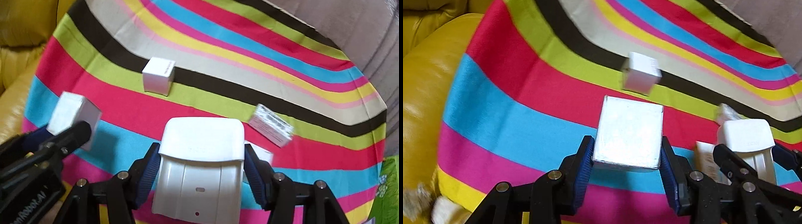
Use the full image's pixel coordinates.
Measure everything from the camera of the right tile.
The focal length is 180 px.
1. Ignore everything else; how wide is the white box at pixel (630, 136) (centimetres)?
3.9 cm
2. Which of the striped cloth at pixel (515, 95) and the white box at pixel (630, 136) is at the front, depth-wise?
The white box
3. how far apart the white box at pixel (630, 136) and the striped cloth at pixel (515, 95)
Use centimetres.
14.4 cm
